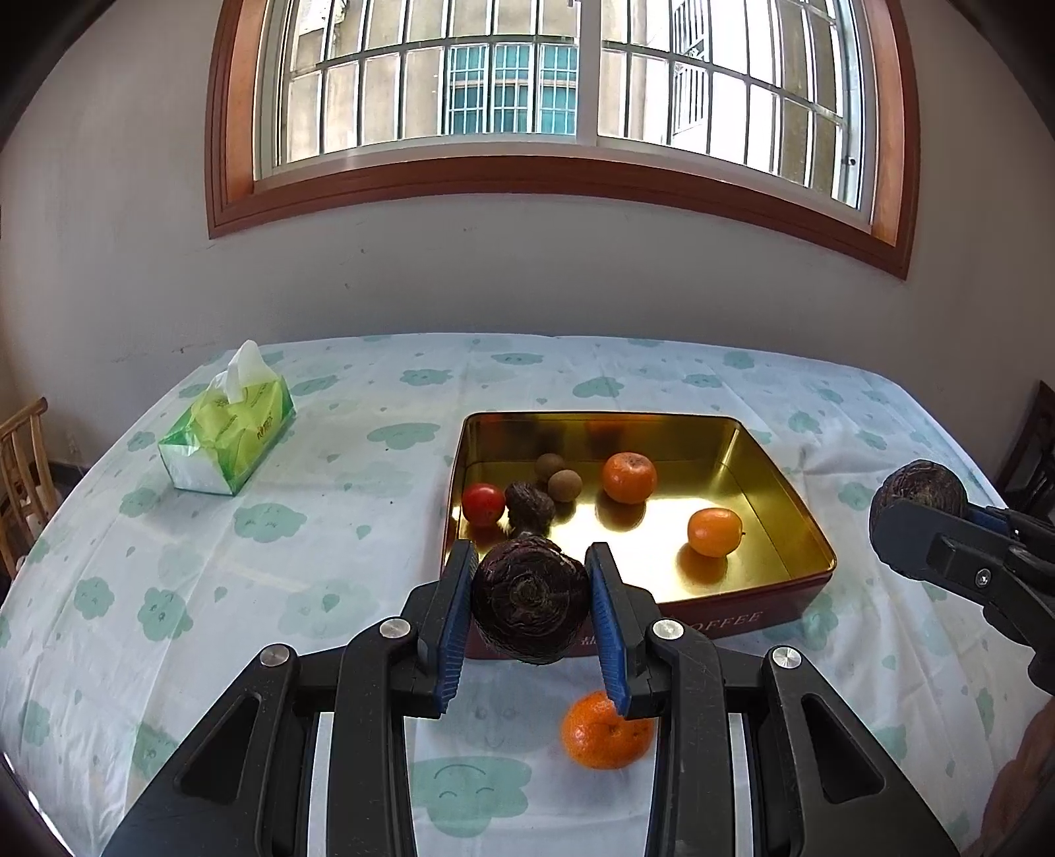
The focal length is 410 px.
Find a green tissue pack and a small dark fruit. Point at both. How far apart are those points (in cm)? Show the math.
Green tissue pack: pixel (214, 447), depth ≈ 26.6 cm
Small dark fruit: pixel (533, 510), depth ≈ 26.4 cm
Gap across the image ≈ 27.0 cm
Depth gap = 26.6 - 26.4 = 0.2 cm
Distance = sqrt(gap across the image^2 + depth gap^2) = sqrt(27.0^2 + 0.2^2) = 27.0 cm
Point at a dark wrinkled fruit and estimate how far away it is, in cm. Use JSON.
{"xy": [529, 599], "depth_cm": 10.1}
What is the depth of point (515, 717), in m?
0.17
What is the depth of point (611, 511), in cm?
29.9
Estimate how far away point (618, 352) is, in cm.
55.4
